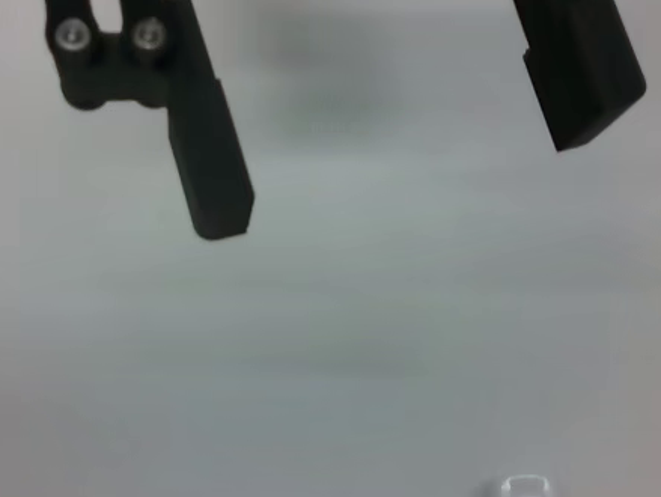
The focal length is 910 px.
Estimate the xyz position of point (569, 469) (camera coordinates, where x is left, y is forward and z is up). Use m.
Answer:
(-0.051, 0.197, -0.047)

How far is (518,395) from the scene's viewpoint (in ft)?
0.669

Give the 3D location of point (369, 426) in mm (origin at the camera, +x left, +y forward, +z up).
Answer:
(-9, 204, -40)

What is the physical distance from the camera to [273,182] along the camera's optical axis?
0.231 metres

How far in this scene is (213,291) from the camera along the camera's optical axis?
22.1cm

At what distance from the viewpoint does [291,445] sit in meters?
0.204

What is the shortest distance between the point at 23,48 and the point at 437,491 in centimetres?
16.4

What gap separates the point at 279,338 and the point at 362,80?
0.242 ft

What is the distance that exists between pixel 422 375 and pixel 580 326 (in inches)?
1.49

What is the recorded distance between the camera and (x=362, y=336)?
0.698 ft

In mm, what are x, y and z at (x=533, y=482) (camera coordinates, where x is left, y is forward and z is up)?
(-44, 196, -50)

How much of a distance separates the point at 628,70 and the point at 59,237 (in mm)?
148

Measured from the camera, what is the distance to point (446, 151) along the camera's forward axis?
0.757 ft

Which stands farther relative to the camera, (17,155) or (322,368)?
(17,155)

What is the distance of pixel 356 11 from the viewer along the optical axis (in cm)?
25.0

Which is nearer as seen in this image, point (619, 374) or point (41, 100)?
point (619, 374)

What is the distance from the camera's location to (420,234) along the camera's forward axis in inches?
8.74

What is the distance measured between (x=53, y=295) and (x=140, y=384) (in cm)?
3.3

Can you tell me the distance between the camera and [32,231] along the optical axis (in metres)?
0.233

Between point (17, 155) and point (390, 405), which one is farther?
point (17, 155)

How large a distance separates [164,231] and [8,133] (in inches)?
2.15
